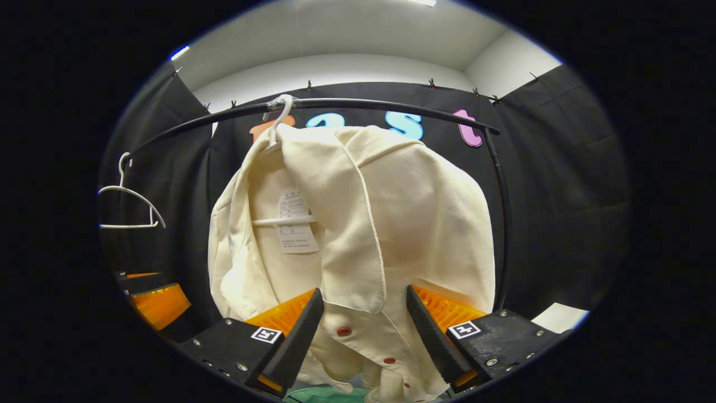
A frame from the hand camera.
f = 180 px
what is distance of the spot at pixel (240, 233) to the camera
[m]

0.191 metres

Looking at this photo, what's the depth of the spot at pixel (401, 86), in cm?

92.1 centimetres

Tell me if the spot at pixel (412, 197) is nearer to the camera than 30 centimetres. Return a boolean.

True

